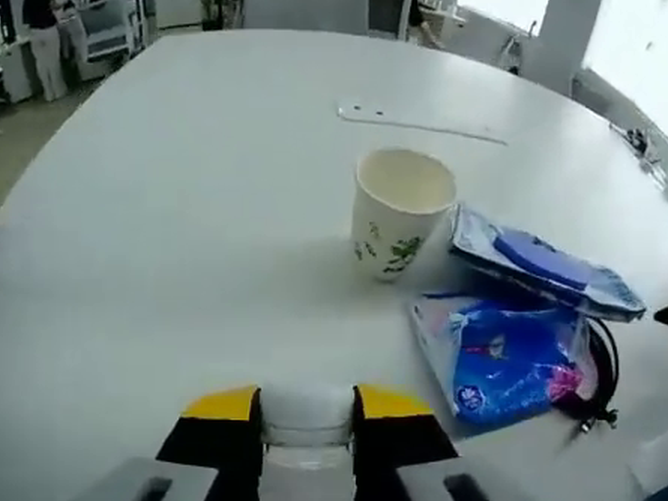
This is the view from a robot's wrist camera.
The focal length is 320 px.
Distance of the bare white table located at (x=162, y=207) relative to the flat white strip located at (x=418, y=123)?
14.3 in

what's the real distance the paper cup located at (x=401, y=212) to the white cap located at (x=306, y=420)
4.9 in

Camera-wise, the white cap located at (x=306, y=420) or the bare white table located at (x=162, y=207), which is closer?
the white cap

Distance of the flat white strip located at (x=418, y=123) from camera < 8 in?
no

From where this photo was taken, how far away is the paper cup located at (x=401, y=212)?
7.0 in

